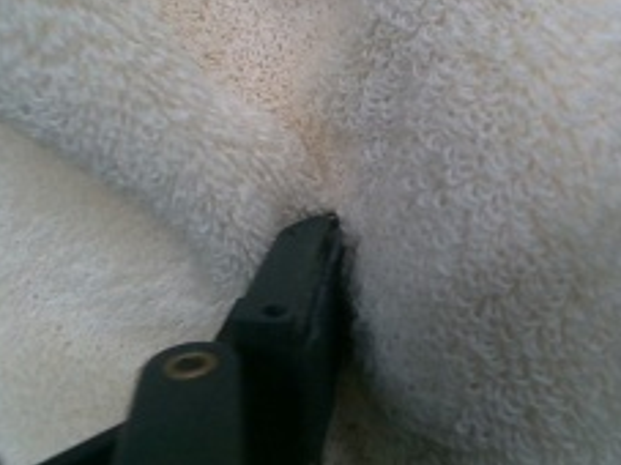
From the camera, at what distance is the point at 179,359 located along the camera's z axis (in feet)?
0.24

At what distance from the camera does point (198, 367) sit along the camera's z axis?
7.3 centimetres

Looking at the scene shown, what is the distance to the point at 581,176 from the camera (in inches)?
2.73

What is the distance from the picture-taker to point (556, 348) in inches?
2.81

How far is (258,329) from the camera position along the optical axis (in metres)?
0.07

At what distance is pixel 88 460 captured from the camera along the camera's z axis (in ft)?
0.23

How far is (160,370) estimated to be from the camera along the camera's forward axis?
0.07 m

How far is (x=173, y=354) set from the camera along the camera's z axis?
0.07m

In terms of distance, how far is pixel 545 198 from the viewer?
71 millimetres
